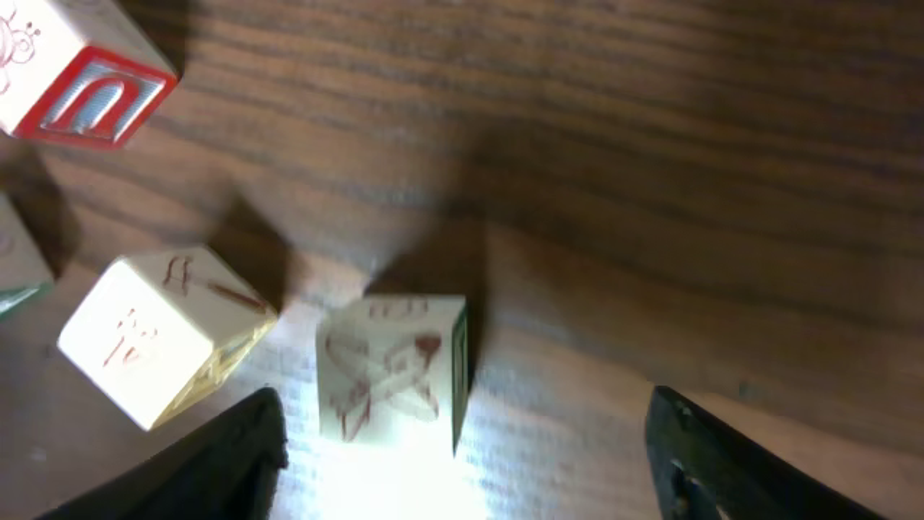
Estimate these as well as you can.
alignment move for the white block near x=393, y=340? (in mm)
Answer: Left 14 mm, up 14 mm
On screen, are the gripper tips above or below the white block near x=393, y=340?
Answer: Below
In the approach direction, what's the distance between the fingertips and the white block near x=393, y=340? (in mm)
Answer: 12 mm
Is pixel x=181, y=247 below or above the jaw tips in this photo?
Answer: Above
